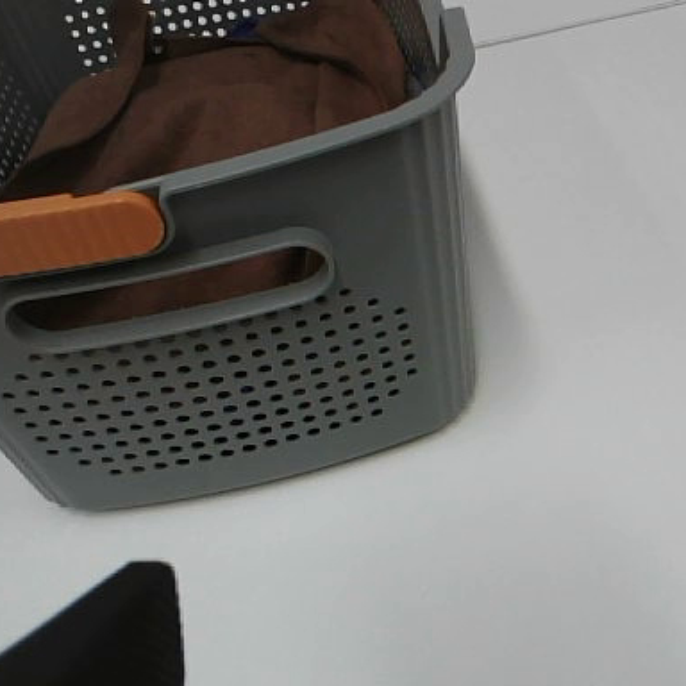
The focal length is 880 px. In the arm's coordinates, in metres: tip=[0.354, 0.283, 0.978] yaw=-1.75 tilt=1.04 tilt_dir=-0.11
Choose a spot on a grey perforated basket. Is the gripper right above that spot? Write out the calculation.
Grey perforated basket: pixel (229, 384)
Spot straight below the gripper: below the image
Gap right in the image ≈ -0.112 m
Gap up in the image ≈ 0.184 m
Image right, in the arm's axes = (cos(yaw), sin(yaw)) = (cos(-1.75), sin(-1.75)) = (-0.178, -0.984)
Image up, in the arm's axes = (-sin(yaw), cos(yaw)) = (0.984, -0.178)
Move = gap right · image right + gap up · image up = -0.112 · (-0.178, -0.984) + 0.184 · (0.984, -0.178) = (0.201, 0.077) m
Target = tip + move = (0.354, 0.283) + (0.201, 0.077) = (0.555, 0.360) m
Distance to move = √(0.201² + 0.077²) = 0.215 m
Lined up (within 0.02 m)? 0.215 ≥ 0.02, so no
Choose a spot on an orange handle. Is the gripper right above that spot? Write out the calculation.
Orange handle: pixel (25, 234)
Spot straight below the gripper: below the image
Gap right in the image ≈ -0.145 m
Gap up in the image ≈ 0.167 m
Image right, in the arm's axes = (cos(yaw), sin(yaw)) = (cos(-1.75), sin(-1.75)) = (-0.178, -0.984)
Image up, in the arm's axes = (-sin(yaw), cos(yaw)) = (0.984, -0.178)
Move = gap right · image right + gap up · image up = -0.145 · (-0.178, -0.984) + 0.167 · (0.984, -0.178) = (0.190, 0.113) m
Target = tip + move = (0.354, 0.283) + (0.190, 0.113) = (0.544, 0.396) m
Distance to move = √(0.190² + 0.113²) = 0.221 m
Lined up (within 0.02 m)? 0.221 ≥ 0.02, so no
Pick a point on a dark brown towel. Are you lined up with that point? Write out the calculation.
Dark brown towel: pixel (229, 99)
Spot straight below the gripper: below the image
Gap right in the image ≈ -0.129 m
Gap up in the image ≈ 0.348 m
Image right, in the arm's axes = (cos(yaw), sin(yaw)) = (cos(-1.75), sin(-1.75)) = (-0.178, -0.984)
Image up, in the arm's axes = (-sin(yaw), cos(yaw)) = (0.984, -0.178)
Move = gap right · image right + gap up · image up = -0.129 · (-0.178, -0.984) + 0.348 · (0.984, -0.178) = (0.365, 0.065) m
Target = tip + move = (0.354, 0.283) + (0.365, 0.065) = (0.719, 0.348) m
Distance to move = √(0.365² + 0.065²) = 0.371 m
Lined up (within 0.02 m)? 0.371 ≥ 0.02, so no
